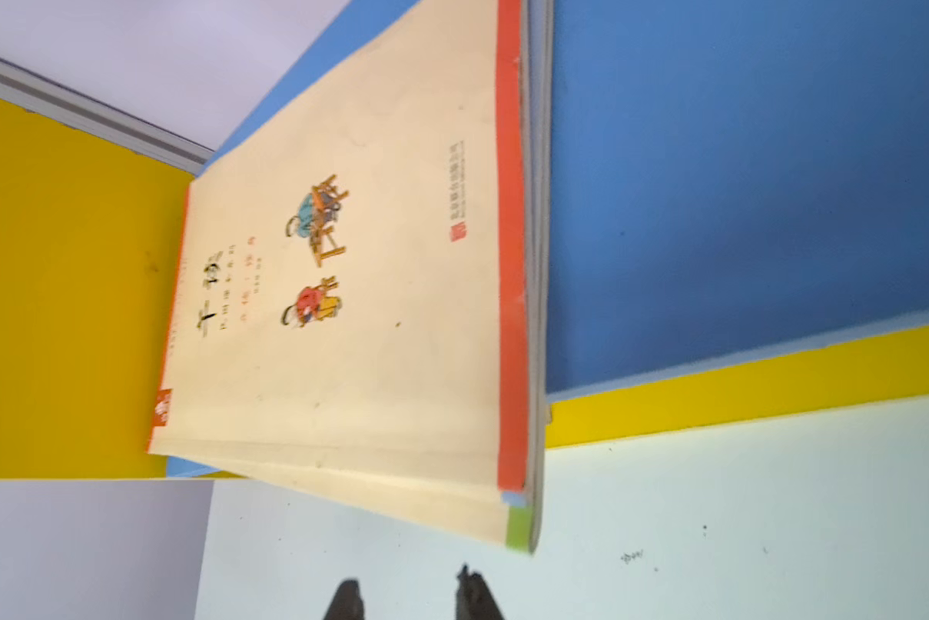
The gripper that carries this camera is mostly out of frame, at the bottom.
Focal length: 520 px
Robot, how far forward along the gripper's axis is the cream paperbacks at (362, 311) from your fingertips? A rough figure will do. 10 cm more.
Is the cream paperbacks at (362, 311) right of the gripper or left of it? Left, no doubt.
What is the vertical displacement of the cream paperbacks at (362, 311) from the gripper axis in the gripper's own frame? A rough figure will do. 1 cm up in the wrist view.
